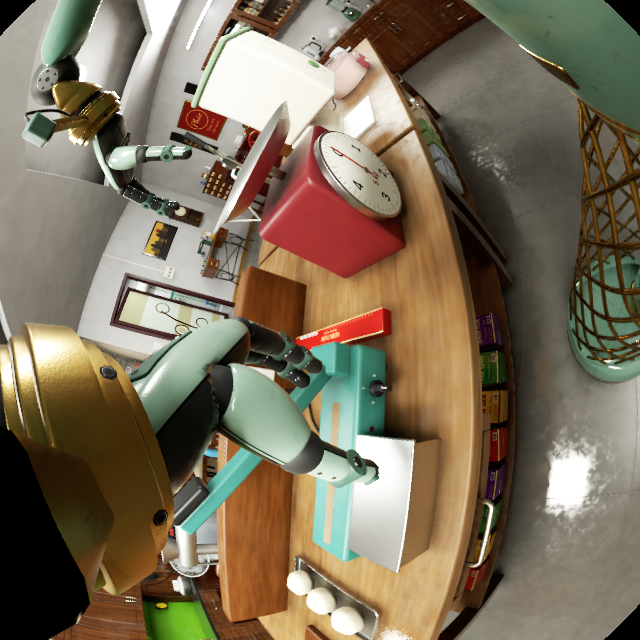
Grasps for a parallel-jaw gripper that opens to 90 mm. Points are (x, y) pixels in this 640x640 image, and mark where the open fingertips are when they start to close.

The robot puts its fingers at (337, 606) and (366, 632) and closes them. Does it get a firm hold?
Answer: Yes

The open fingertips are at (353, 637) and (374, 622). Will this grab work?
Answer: No

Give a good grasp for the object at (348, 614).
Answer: [[342, 603], [362, 634]]

